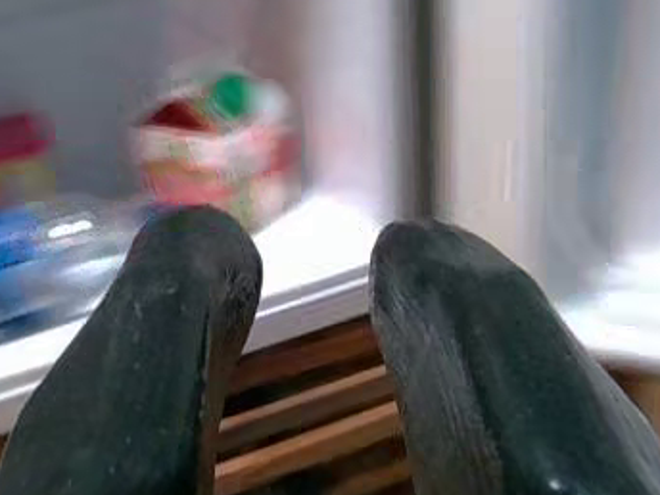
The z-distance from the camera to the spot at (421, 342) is 8 centimetres.
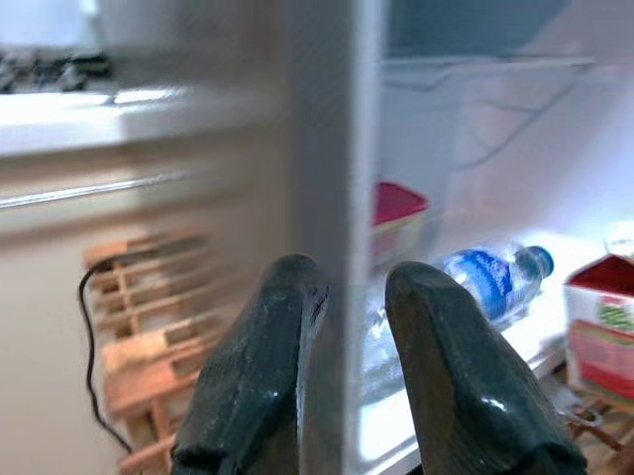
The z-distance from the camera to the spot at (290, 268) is 9 centimetres.
